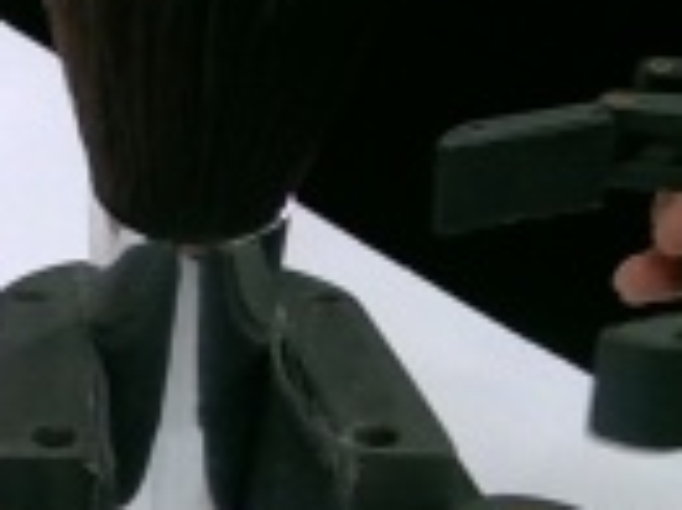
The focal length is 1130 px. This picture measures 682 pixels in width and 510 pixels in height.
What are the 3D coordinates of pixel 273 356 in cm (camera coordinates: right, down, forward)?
(-0.6, 0.8, 9.1)

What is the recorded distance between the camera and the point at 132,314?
84 millimetres

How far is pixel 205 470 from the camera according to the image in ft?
0.30

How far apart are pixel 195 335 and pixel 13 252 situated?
1.182 feet

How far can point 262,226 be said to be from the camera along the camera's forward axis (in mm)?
83

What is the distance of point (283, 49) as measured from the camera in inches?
2.87

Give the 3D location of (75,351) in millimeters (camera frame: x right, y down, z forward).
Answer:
(-21, 8, 87)

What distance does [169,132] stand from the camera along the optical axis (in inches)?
2.99

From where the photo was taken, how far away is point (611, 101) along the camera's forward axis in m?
0.30

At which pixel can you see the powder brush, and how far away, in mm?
(200,143), 76 mm

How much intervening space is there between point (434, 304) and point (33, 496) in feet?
1.54

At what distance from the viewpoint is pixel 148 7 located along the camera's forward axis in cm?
7.1

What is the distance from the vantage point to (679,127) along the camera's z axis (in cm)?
28.5
